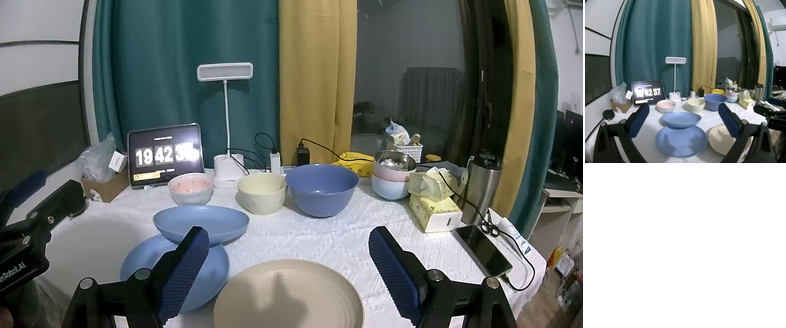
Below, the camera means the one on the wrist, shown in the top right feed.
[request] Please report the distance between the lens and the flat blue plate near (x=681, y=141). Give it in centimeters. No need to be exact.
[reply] 26 cm.
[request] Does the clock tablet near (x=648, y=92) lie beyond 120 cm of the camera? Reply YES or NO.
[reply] NO.
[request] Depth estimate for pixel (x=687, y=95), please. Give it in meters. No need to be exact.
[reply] 0.75 m.
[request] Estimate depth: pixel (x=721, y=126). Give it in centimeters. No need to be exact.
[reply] 33 cm.
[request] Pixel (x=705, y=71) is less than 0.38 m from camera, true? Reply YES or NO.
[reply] NO.
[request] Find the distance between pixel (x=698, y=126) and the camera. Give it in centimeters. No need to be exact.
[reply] 36 cm.
